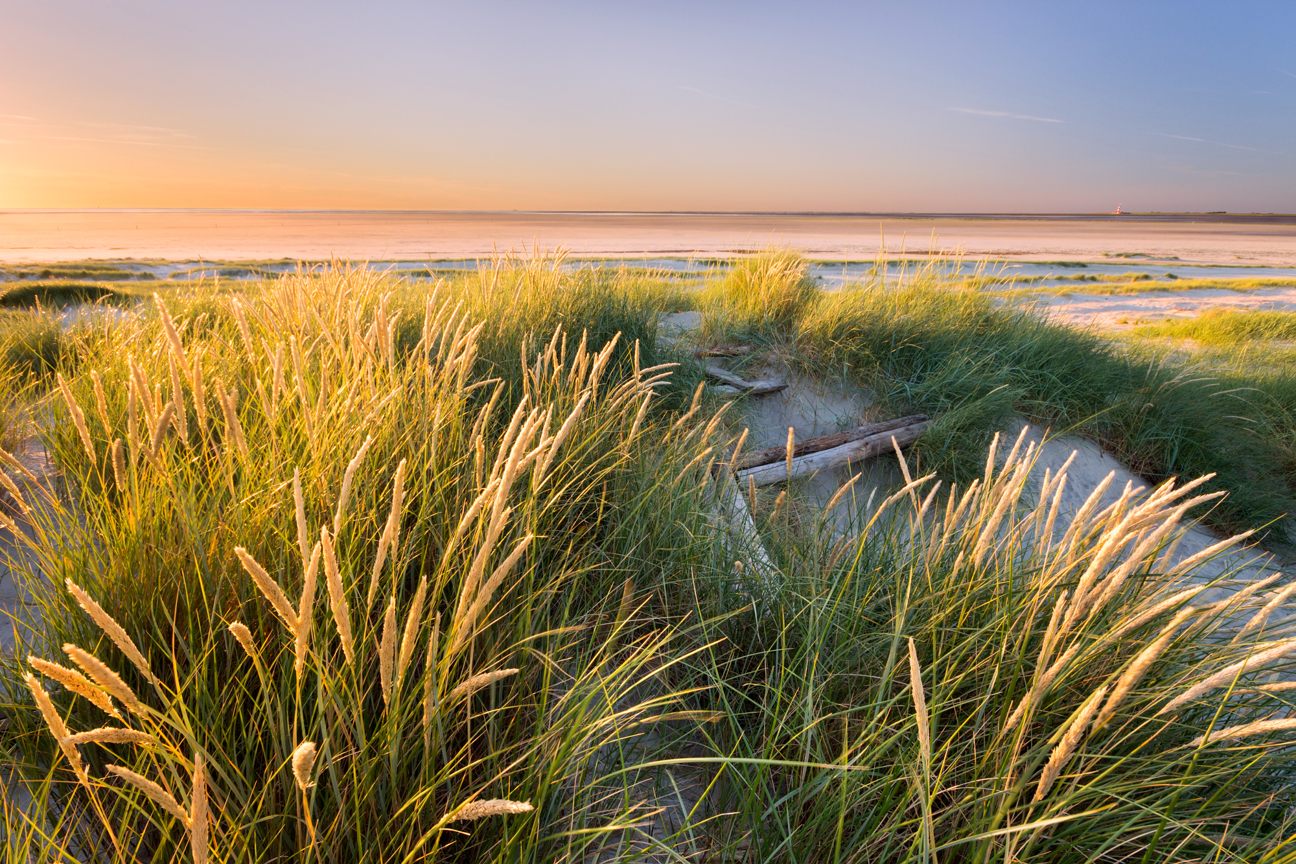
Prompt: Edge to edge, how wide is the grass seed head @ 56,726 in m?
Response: 0.02

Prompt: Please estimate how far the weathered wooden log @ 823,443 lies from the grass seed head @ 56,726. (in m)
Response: 3.47

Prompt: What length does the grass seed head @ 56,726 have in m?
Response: 0.21

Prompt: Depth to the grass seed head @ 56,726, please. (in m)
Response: 1.20

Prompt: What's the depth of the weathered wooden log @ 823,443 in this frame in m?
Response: 4.05

